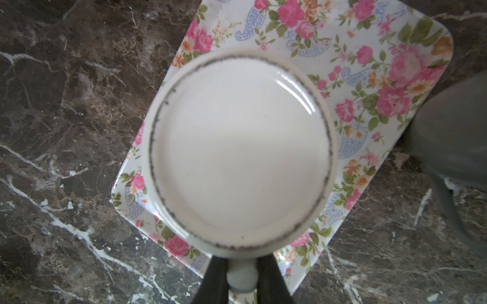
[INFO] the glazed white mug width, estimated: 75 millimetres
[INFO] distance from camera to the floral tray: 157 millimetres
